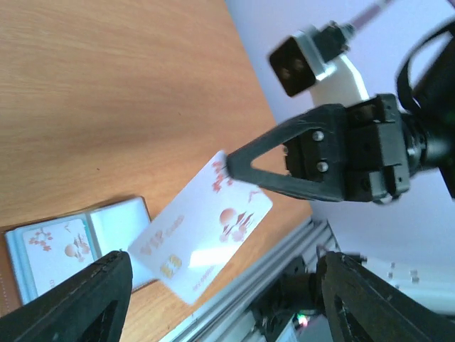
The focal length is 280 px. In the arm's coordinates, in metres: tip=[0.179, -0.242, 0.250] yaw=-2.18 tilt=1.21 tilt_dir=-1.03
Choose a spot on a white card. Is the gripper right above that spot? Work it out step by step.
White card: pixel (187, 245)
Where the gripper would land: (18, 311)
Gap right in the image: about 0.035 m
Gap up in the image: about 0.030 m
Image right, in the arm's axes = (cos(yaw), sin(yaw)) = (cos(-2.18), sin(-2.18)) = (-0.572, -0.820)
Image up, in the arm's axes = (-sin(yaw), cos(yaw)) = (0.820, -0.572)
Move = gap right * image right + gap up * image up = 0.035 * (-0.572, -0.820) + 0.030 * (0.820, -0.572) = (0.005, -0.046) m
Target = tip + move = (0.179, -0.242) + (0.005, -0.046) = (0.184, -0.288) m
Length of the move = sqrt(0.005^2 + (-0.046)^2) = 0.046 m
Lined up (within 0.02 m)? 0.046 >= 0.02, so no
